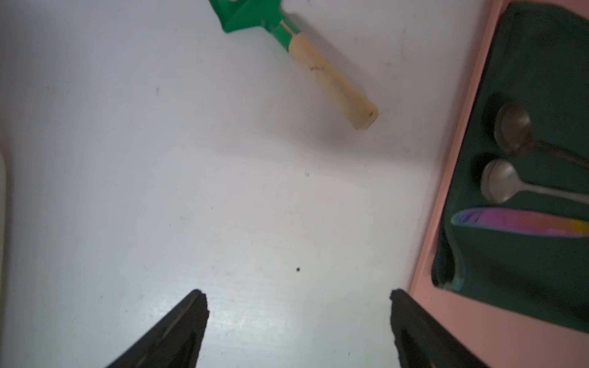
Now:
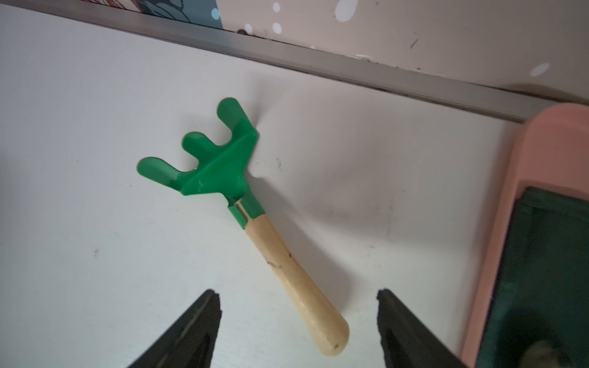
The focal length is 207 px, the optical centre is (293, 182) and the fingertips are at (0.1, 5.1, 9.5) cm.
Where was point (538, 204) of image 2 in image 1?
[519, 9]
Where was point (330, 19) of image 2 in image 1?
out of view
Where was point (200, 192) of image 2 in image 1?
[247, 22]
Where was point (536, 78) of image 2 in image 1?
out of view
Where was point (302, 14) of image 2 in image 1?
out of view
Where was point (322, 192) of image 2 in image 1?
[347, 23]
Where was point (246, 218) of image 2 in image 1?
[290, 34]
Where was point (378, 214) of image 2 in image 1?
[393, 37]
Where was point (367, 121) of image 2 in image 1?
out of view
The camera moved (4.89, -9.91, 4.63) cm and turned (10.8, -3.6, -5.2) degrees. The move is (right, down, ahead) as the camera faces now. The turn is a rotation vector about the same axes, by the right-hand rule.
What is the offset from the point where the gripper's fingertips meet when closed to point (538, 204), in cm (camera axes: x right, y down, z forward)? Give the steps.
Match in image 1: (519, 9)
Lens distortion: small, but non-square pixels can throw off triangulation
Depth by eye: about 14.0 cm
Right of the camera = (x - centre x) * depth / focal length = (538 - 293) * 14.0 / 207 = 16.6 cm
Down from the camera = (y - centre y) * depth / focal length = (204 - 182) * 14.0 / 207 = 1.5 cm
Offset = (right, down, depth) - fingertips = (16.6, 1.5, 14.0) - (0.1, 5.1, 9.5) = (16.5, -3.6, 4.5) cm
If I closed now, would that point be between the fingertips? no
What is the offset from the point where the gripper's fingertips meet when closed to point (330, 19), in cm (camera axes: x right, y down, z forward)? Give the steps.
Match in image 1: out of view, so can't triangulate
Depth by eye: about 17.4 cm
Right of the camera: about 3.1 cm
Down from the camera: about -12.9 cm
Offset = (right, down, depth) - fingertips = (3.1, -12.9, 17.4) - (0.1, 5.1, 9.5) = (3.0, -18.0, 7.9) cm
If I closed now, would that point be between the fingertips? no
